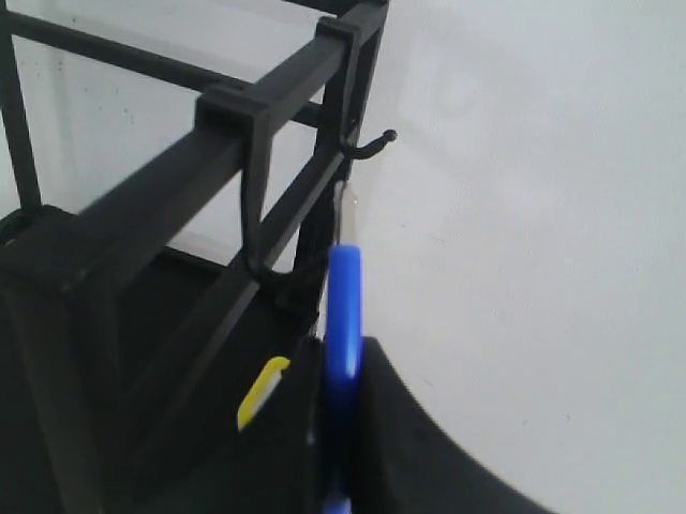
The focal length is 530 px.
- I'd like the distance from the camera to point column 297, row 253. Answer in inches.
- 13.0 inches.
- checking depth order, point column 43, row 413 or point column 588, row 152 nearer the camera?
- Point column 43, row 413.
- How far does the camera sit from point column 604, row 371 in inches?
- 14.4 inches.
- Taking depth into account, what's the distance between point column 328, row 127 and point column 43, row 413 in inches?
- 6.8 inches.
